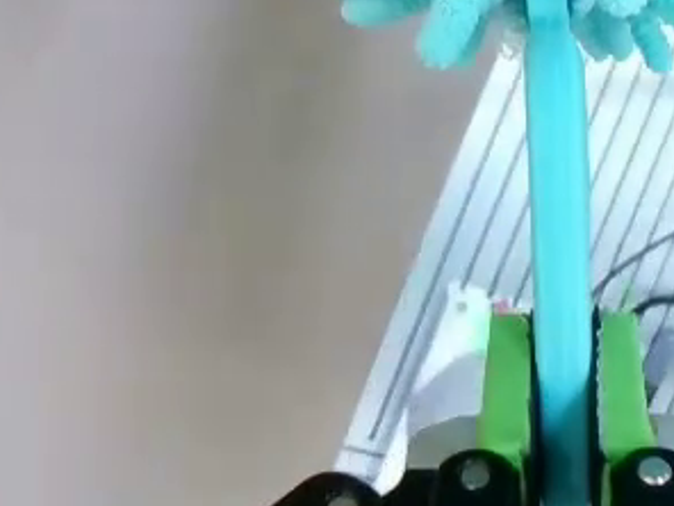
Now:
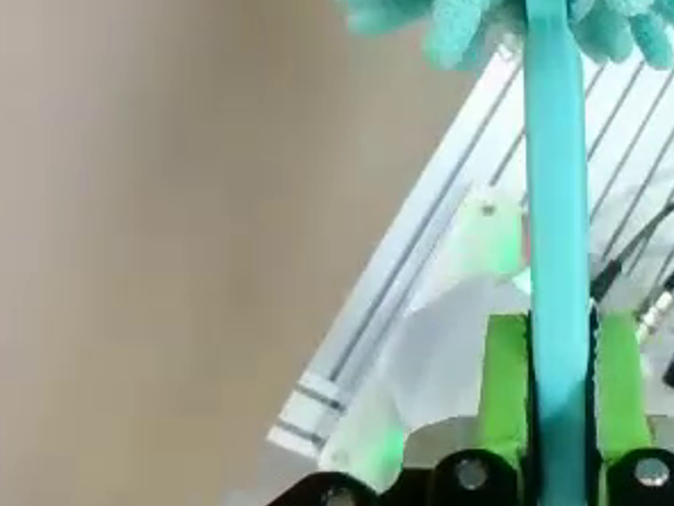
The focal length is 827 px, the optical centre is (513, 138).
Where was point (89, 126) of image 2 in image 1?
[165, 361]
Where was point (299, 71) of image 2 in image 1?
[287, 299]
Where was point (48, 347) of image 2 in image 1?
[173, 485]
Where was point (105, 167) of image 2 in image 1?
[181, 381]
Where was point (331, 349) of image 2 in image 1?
[368, 418]
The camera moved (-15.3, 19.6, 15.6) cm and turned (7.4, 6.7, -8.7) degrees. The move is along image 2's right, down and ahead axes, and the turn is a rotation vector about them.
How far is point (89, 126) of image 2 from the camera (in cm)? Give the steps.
Same point in image 1: (165, 361)
Lens distortion: too large to triangulate
Estimated depth ≈ 35.5 cm
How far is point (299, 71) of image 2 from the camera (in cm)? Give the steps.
Same point in image 1: (287, 299)
Lens distortion: too large to triangulate
Estimated depth ≈ 39.9 cm
